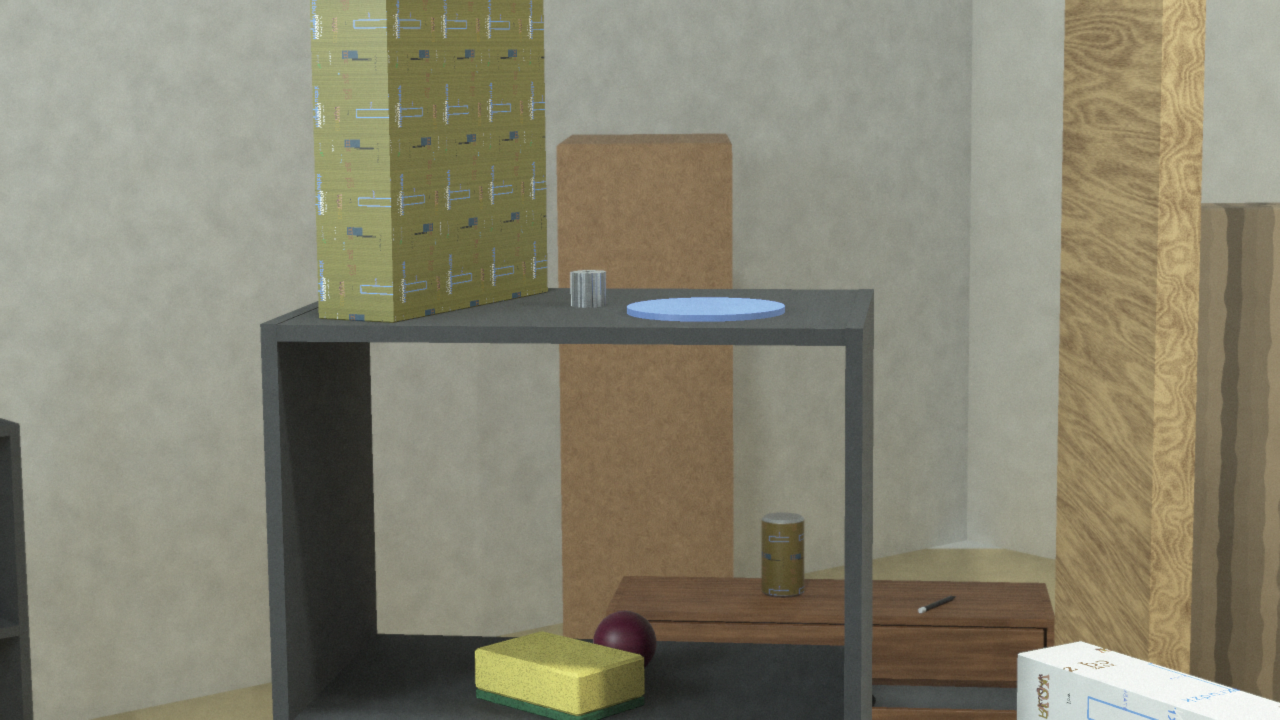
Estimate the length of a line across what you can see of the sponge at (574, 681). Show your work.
Physical span: about 11.3 cm
Edge pixels: (475, 657), (644, 698)
Apparent span = sqrt((644 - 475)^2 + (698 - 657)^2) = 174 px
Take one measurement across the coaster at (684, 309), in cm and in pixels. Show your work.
Physical span: about 9.8 cm
Edge pixels: (627, 309), (784, 309)
Apparent span = 784 - 627 = 157 px
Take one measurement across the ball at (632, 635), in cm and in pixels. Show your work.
Physical span: about 4.0 cm
Edge pixels: (601, 621), (655, 647)
Apparent span = sqrt((655 - 601)^2 + (647 - 621)^2) = 60 px
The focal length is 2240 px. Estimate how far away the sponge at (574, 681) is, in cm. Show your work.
Distance = focal length * physical span / apparent span = 2240 * 11.3 / 174 = 145.5 cm
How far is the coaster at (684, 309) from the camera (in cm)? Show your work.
Distance = focal length * physical span / apparent span = 2240 * 9.8 / 157 = 139.8 cm
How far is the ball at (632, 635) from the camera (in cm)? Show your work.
Distance = focal length * physical span / apparent span = 2240 * 4.0 / 60 = 149.3 cm
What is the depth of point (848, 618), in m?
1.347
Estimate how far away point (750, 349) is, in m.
5.500
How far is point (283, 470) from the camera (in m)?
1.388
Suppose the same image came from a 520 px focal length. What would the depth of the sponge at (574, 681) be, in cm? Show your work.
Distance = focal length * physical span / apparent span = 520 * 11.3 / 174 = 33.8 cm
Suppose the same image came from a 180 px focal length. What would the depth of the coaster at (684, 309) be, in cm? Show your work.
Distance = focal length * physical span / apparent span = 180 * 9.8 / 157 = 11.2 cm
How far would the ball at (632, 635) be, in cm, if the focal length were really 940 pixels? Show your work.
Distance = focal length * physical span / apparent span = 940 * 4.0 / 60 = 62.7 cm
